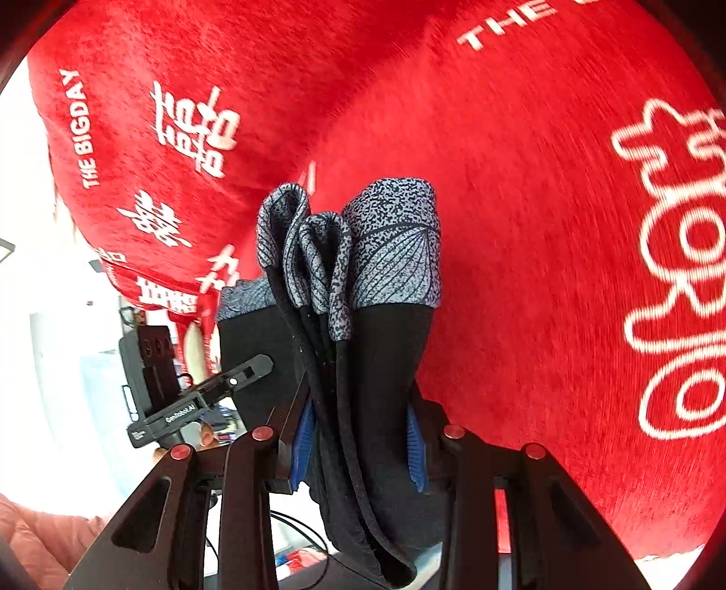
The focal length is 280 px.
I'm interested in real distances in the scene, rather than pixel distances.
How far from the point at (385, 366) is the point at (154, 148)? 17.7 in
Range to the point at (282, 160)? 13.4 in
Can you tell me which is farther away, the point at (156, 111) or the point at (212, 251)? the point at (212, 251)
Next, the distance between the point at (289, 245) and the point at (212, 251). 25.6 in
Estimate how far from the lens the point at (289, 245) is. 4.1 in
Relative to the camera, is the point at (220, 230) farther off than the point at (154, 148)? yes
Could you check if the point at (385, 366) is closer to the camera than 2 in? no
Say how far the point at (156, 111) is from the point at (220, 230). 13.0 in
